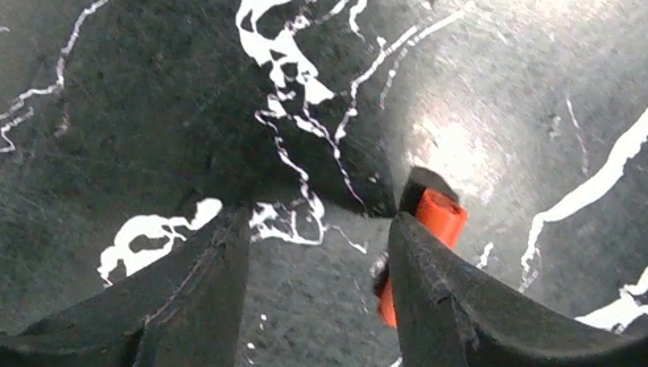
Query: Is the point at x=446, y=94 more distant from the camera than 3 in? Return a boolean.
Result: True
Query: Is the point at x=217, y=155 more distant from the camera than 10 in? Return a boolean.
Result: False
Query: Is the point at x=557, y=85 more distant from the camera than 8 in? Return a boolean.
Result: False
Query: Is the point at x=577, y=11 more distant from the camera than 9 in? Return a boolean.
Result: False
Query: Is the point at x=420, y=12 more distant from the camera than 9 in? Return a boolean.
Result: False
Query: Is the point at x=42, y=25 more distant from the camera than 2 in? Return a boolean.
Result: True
